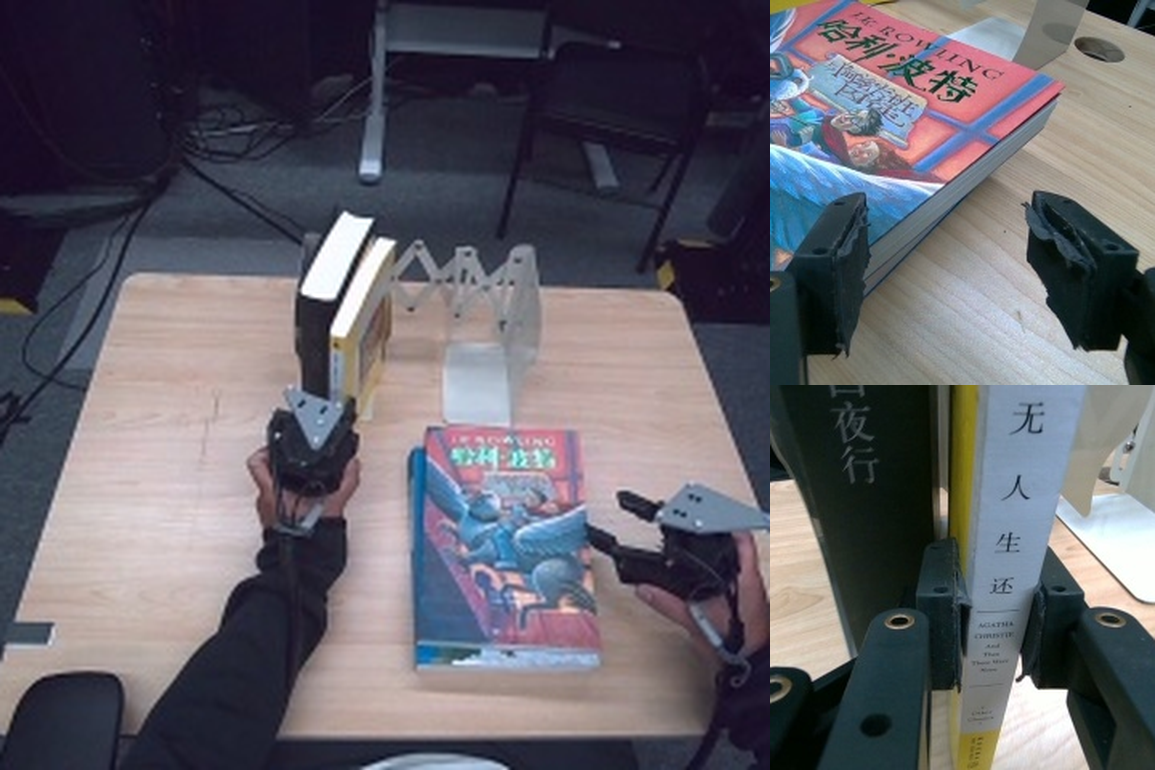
### Let me know the depth of point [976, 41]. Give it in mm.
323 millimetres

### Say whether point [1053, 162] sits closer to the lens than point [929, 178] does. Write 1 for yes and 0 for no.
0

### What distance is point [964, 125] from the camera at in mm?
155 millimetres

### If you measured from the camera, would point [1088, 278] or the flat book at [781, 153] be closer?
point [1088, 278]

### Point [1126, 317] is how far from the camera in mm?
72 millimetres

### need distance the flat book at [781, 153] to point [929, 178]
Give it in mm.
59 millimetres

